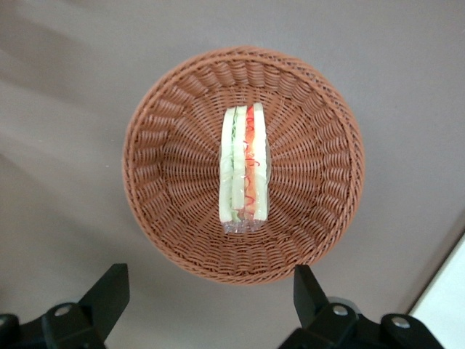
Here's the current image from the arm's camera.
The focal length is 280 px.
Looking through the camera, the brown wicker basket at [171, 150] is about 385 millimetres away.
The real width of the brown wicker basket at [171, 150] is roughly 289 millimetres.
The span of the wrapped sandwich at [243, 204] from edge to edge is 53 millimetres.
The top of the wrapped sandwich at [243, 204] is 133 millimetres above the work surface.
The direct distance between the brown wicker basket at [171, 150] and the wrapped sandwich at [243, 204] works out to 158 millimetres.
